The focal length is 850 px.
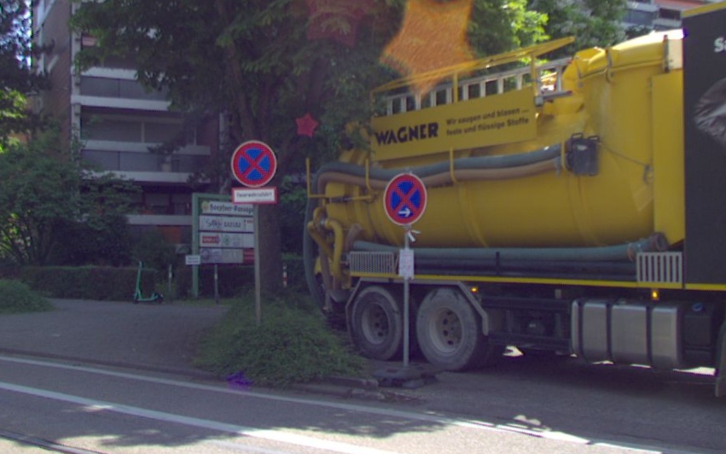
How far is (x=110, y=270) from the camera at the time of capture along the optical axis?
23.9m

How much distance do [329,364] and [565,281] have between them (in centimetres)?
281

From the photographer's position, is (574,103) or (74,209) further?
(74,209)

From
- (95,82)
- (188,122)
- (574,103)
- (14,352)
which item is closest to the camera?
(574,103)

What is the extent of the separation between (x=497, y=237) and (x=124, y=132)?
26.1 m

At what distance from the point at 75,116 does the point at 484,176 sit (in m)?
24.6

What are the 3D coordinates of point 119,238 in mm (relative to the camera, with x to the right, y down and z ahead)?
(-8554, 399, 29119)

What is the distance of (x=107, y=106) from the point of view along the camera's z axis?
105 ft

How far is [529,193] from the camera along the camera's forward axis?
1044cm

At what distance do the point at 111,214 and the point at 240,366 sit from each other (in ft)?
60.7

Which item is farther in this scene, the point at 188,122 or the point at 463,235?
the point at 188,122

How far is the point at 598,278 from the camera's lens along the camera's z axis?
9447 millimetres

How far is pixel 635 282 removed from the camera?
29.9 feet

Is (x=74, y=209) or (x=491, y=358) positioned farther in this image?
(x=74, y=209)

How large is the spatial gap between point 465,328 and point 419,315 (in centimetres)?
91

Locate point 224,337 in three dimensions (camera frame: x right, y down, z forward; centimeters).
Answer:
(-204, 158, 1235)

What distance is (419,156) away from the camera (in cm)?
1187

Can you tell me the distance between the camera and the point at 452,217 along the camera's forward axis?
11.4 meters

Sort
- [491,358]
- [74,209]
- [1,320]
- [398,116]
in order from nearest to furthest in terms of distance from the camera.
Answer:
[491,358], [398,116], [1,320], [74,209]

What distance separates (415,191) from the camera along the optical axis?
10.0m

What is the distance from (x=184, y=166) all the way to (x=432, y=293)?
75.4 ft

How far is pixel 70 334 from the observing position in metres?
15.6

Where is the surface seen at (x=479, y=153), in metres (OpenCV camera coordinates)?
(1.45, -0.90, 11.03)
